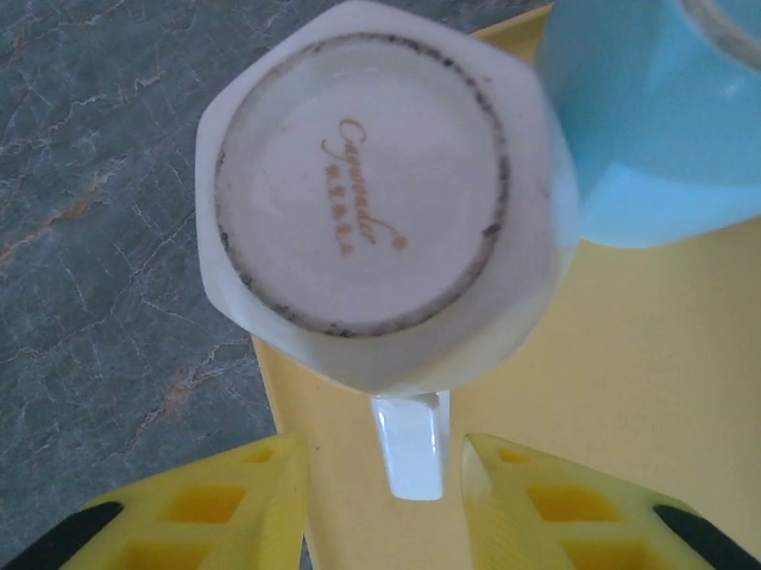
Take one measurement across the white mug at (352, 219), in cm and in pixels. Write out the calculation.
Physical size: about 6.2 cm
Opposite edges: (198, 134), (535, 321)
Apparent size = sqrt((535 - 198)^2 + (321 - 134)^2) = 385 px
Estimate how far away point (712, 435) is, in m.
0.158
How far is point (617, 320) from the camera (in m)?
0.165
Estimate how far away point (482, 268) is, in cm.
6.6
